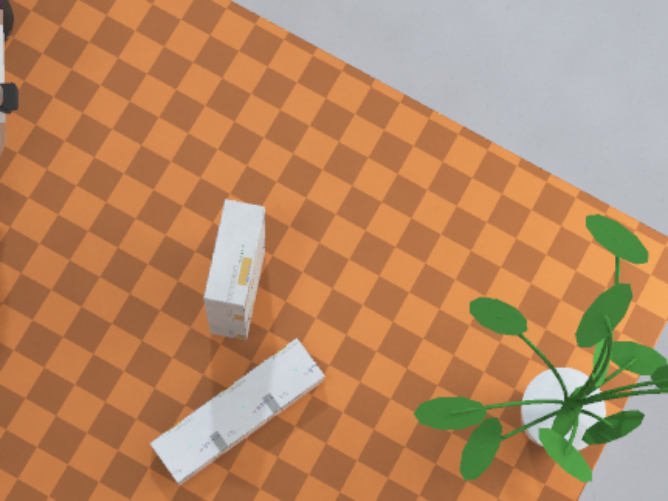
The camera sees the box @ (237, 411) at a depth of 1.45 m.
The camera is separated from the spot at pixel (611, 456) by 2.32 m.
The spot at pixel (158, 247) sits 1.53 m from the camera.
